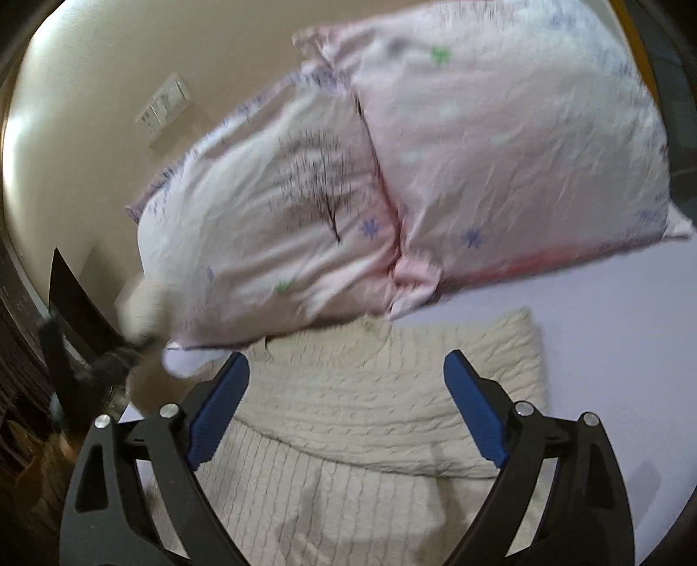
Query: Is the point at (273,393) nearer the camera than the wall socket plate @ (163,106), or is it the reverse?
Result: The point at (273,393)
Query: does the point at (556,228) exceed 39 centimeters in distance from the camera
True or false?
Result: False
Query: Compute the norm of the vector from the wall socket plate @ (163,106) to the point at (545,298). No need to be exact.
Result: 80 centimeters
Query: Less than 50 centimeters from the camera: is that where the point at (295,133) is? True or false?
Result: True
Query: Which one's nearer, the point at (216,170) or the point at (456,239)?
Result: The point at (456,239)
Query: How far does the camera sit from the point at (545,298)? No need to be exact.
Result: 26 centimeters
